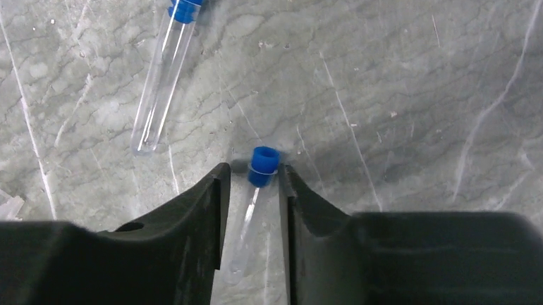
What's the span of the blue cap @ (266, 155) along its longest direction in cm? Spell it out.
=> two centimetres
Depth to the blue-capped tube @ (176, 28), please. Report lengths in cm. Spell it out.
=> thirteen centimetres
